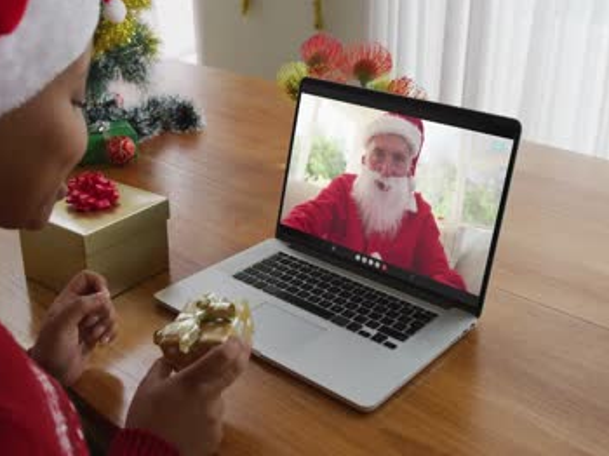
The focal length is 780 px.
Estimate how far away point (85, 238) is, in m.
1.002
